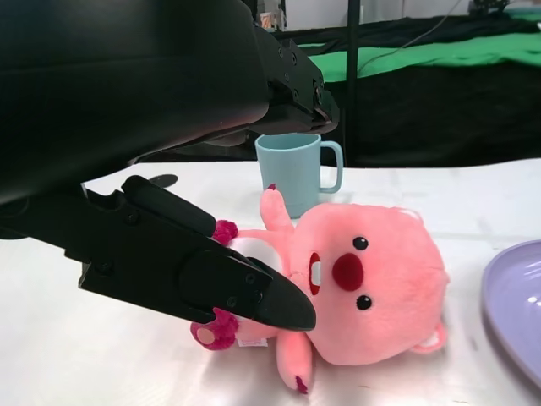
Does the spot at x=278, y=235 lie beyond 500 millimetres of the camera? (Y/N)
N
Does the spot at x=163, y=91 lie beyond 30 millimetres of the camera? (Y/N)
Y
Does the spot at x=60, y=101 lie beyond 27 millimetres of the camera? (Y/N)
Y
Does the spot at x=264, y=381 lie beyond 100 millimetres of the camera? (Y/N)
Y
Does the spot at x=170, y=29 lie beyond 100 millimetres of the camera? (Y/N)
N
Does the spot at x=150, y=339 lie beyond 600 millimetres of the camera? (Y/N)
N
